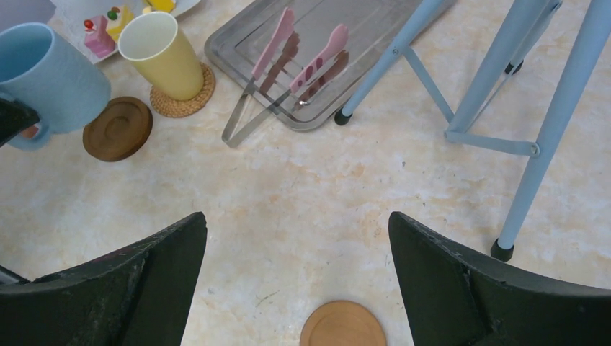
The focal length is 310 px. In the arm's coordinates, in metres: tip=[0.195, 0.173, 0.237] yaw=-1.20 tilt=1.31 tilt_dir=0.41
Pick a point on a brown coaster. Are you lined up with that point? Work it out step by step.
Brown coaster: pixel (342, 324)
Where the gripper would land if lowered straight down: (333, 278)
Error right in the picture ~ 0.008 m
Error up in the picture ~ -0.047 m
Picture right, in the arm's axes = (cos(yaw), sin(yaw)) = (cos(-1.20), sin(-1.20)) = (0.362, -0.932)
Picture up, in the arm's axes = (-sin(yaw), cos(yaw)) = (0.932, 0.362)
Move = error right * picture right + error up * picture up = 0.008 * (0.362, -0.932) + (-0.047) * (0.932, 0.362) = (-0.041, -0.024) m
Target = tip + move = (0.195, 0.173) + (-0.041, -0.024) = (0.154, 0.149) m
Distance to move = sqrt((-0.041)**2 + (-0.024)**2) = 0.048 m
Lined up (within 0.02 m)? 0.048 >= 0.02, so no
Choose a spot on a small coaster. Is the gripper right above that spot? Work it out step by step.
Small coaster: pixel (115, 135)
Where the gripper would land if lowered straight down: (333, 278)
Error right in the picture ~ -0.321 m
Error up in the picture ~ 0.210 m
Picture right, in the arm's axes = (cos(yaw), sin(yaw)) = (cos(-1.20), sin(-1.20)) = (0.362, -0.932)
Picture up, in the arm's axes = (-sin(yaw), cos(yaw)) = (0.932, 0.362)
Move = error right * picture right + error up * picture up = -0.321 * (0.362, -0.932) + 0.210 * (0.932, 0.362) = (0.080, 0.375) m
Target = tip + move = (0.195, 0.173) + (0.080, 0.375) = (0.275, 0.548) m
Distance to move = sqrt(0.080**2 + 0.375**2) = 0.383 m
Lined up (within 0.02 m)? 0.383 >= 0.02, so no
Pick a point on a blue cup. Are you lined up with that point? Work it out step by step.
Blue cup: pixel (50, 77)
Where the gripper would land if lowered straight down: (333, 278)
Error right in the picture ~ -0.281 m
Error up in the picture ~ 0.189 m
Picture right, in the arm's axes = (cos(yaw), sin(yaw)) = (cos(-1.20), sin(-1.20)) = (0.362, -0.932)
Picture up, in the arm's axes = (-sin(yaw), cos(yaw)) = (0.932, 0.362)
Move = error right * picture right + error up * picture up = -0.281 * (0.362, -0.932) + 0.189 * (0.932, 0.362) = (0.074, 0.330) m
Target = tip + move = (0.195, 0.173) + (0.074, 0.330) = (0.269, 0.503) m
Distance to move = sqrt(0.074**2 + 0.330**2) = 0.338 m
Lined up (within 0.02 m)? 0.338 >= 0.02, so no
